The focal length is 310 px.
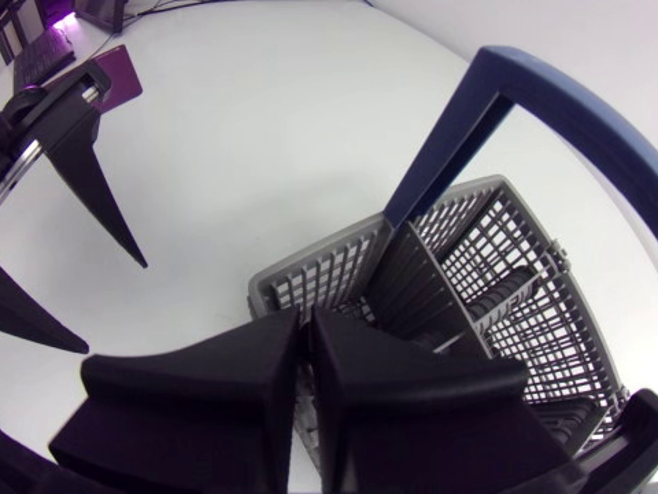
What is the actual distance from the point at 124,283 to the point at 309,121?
0.843ft

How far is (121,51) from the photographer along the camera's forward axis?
0.400 m

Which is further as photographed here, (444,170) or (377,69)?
(377,69)

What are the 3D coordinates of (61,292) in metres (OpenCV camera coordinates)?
(-0.245, 0.047, 0.207)

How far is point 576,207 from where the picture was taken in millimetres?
332

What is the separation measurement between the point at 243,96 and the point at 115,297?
275 mm

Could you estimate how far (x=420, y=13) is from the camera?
1.632ft

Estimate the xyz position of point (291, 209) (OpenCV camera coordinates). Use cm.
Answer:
(-3.4, -3.4, 27.6)

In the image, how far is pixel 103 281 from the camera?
0.220 meters

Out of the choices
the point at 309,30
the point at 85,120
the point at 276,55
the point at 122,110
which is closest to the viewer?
the point at 85,120

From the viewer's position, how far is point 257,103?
341mm

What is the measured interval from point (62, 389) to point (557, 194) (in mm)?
590

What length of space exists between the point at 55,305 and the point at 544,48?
29.01 inches

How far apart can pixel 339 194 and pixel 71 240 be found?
27.3cm

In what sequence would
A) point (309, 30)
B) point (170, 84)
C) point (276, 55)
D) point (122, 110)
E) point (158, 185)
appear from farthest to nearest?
point (309, 30) → point (276, 55) → point (170, 84) → point (122, 110) → point (158, 185)

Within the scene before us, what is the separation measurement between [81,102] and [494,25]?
0.605m

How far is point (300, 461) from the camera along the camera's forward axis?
18.1cm

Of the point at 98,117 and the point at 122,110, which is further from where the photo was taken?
the point at 122,110

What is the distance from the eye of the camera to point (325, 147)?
31.6 cm

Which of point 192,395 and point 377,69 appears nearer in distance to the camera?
point 192,395

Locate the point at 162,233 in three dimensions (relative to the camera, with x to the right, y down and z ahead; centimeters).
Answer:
(-14.7, -1.0, 24.9)

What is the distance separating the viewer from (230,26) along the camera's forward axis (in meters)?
0.452

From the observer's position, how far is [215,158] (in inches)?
11.59
